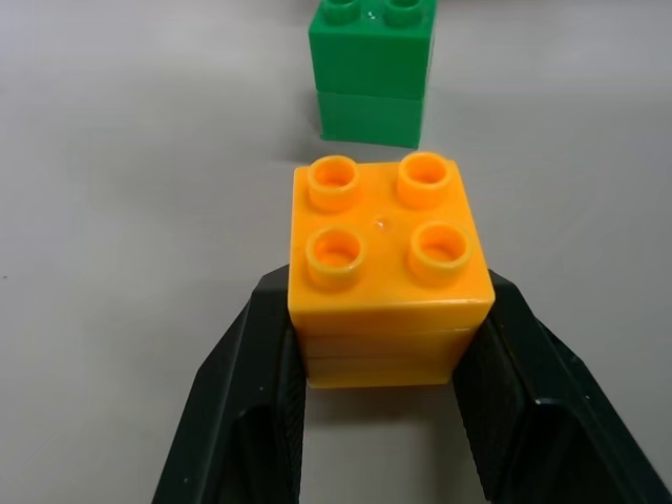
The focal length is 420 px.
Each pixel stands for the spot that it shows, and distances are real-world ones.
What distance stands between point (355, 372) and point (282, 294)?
0.022 meters

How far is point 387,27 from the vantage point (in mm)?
106

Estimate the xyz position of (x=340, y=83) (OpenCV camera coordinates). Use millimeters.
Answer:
(1, -50, 120)

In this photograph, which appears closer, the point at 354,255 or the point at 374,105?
the point at 354,255

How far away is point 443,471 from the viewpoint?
8.0 cm

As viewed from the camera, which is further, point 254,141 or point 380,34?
point 254,141

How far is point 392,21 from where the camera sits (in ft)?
0.346

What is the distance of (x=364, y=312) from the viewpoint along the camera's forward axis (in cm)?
6.6

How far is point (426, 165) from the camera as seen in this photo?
0.265 ft

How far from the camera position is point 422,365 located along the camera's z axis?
0.080 metres

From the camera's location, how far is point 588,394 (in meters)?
0.059

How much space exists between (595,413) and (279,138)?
0.390ft

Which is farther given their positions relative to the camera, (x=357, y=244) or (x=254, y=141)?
(x=254, y=141)

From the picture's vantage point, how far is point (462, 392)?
0.079 metres

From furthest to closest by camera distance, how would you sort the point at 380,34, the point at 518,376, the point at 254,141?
the point at 254,141, the point at 380,34, the point at 518,376

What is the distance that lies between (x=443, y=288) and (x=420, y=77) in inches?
2.83

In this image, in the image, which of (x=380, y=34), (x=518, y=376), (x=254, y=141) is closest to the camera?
(x=518, y=376)

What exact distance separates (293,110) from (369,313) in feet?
0.343

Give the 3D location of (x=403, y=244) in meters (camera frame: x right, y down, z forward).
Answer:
(0.012, -0.002, 0.072)

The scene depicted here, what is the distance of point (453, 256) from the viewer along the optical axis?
70 millimetres

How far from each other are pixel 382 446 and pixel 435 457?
0.010 metres

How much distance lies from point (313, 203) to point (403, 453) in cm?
5.2

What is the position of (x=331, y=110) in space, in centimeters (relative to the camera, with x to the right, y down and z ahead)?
(-0.2, -4.5, 12.9)
